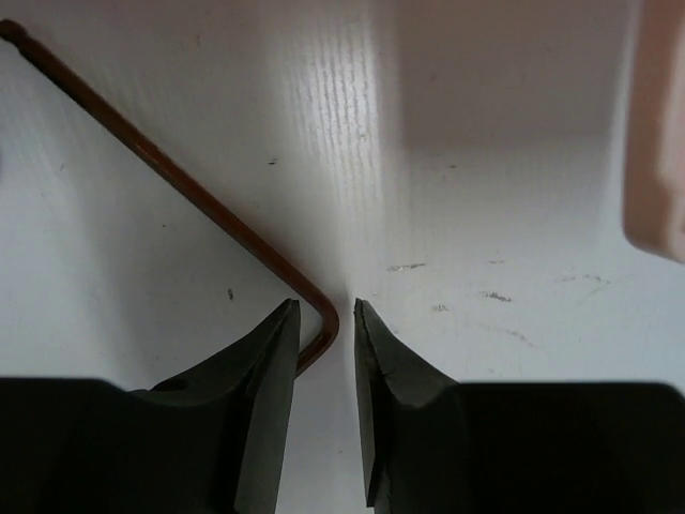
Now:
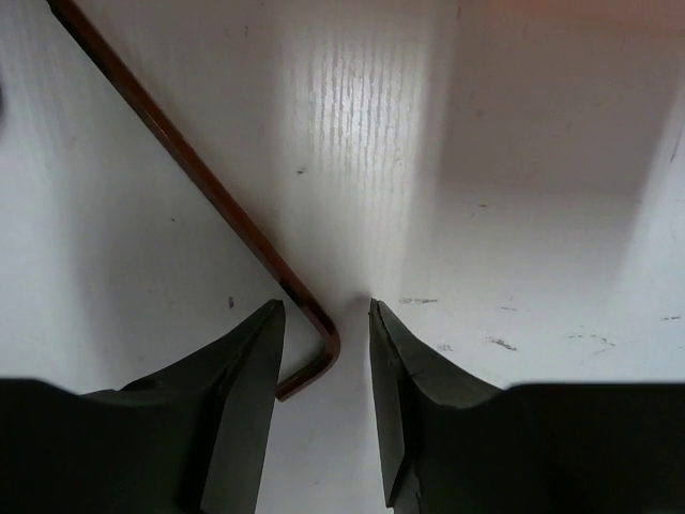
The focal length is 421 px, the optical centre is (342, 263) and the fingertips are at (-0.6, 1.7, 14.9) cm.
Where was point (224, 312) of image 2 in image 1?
[226, 304]
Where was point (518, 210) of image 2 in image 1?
[488, 166]
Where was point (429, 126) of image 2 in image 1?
[386, 99]
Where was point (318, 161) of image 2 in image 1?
[287, 150]
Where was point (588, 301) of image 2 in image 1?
[574, 243]
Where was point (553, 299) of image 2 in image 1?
[539, 246]
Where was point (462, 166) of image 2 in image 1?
[426, 132]
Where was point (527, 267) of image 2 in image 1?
[507, 219]
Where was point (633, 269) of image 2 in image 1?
[615, 206]
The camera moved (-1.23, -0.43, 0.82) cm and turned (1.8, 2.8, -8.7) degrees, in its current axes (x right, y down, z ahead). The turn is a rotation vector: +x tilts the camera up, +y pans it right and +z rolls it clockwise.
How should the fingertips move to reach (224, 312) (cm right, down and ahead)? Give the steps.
Same point in image 1: (226, 304)
Lens distortion: small
Corrected for the turn = (226, 304) rotated by (-1.8, -2.8, 8.7) degrees = (197, 298)
Disparity in x = 197 - 224 = -27 px
Pixels from centre = 197 - 342 = -145 px
Depth = (focal length * move right - pixels from centre * move ahead) / disparity = (421 * (-1.23) - (-145) * 0.82) / (-27) = (-517.83 - (-118.9)) / (-27) = -398.93 / (-27) = 14.8 cm
Right of the camera = (x - centre x) * depth / focal length = (224 - 342) * 14.8 / 421 = -4.1 cm
Down from the camera = (y - centre y) * depth / focal length = (312 - 263) * 14.8 / 421 = 1.7 cm
Offset = (right, down, depth) - fingertips = (-4.1, 1.7, 14.8) - (-0.6, 1.7, 14.9) = (-3.5, 0.0, -0.1) cm
Between the fingers? maybe
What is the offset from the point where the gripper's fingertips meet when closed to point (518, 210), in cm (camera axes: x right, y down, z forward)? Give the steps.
Same point in image 1: (488, 166)
Lens distortion: small
Corrected for the turn = (488, 166) rotated by (-1.8, -2.8, 8.7) degrees = (476, 202)
Disparity in x = 476 - 518 = -42 px
Pixels from centre = 476 - 342 = 134 px
Depth = (focal length * move right - pixels from centre * move ahead) / disparity = (421 * (-1.23) - 134 * 0.82) / (-42) = (-517.83 - 109.88) / (-42) = -627.71 / (-42) = 14.9 cm
Right of the camera = (x - centre x) * depth / focal length = (518 - 342) * 14.9 / 421 = 6.2 cm
Down from the camera = (y - centre y) * depth / focal length = (210 - 263) * 14.9 / 421 = -1.9 cm
Offset = (right, down, depth) - fingertips = (6.2, -1.9, 14.9) - (-0.6, 1.7, 14.9) = (6.8, -3.6, 0.0) cm
Between the fingers? no
